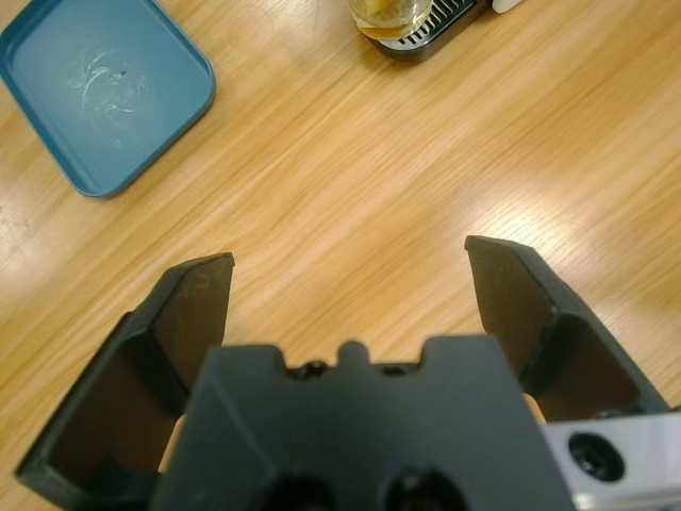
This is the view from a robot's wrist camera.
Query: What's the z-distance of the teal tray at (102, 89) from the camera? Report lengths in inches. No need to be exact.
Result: Close to 12 inches.
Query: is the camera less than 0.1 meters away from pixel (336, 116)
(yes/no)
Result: no
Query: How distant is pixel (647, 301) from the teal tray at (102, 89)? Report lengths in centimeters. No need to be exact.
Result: I get 51 centimeters.
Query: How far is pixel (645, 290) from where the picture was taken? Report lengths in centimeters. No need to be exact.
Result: About 24 centimeters.
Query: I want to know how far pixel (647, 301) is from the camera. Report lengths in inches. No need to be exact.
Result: 9 inches from the camera.
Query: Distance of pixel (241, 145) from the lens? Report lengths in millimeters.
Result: That's 281 millimeters.
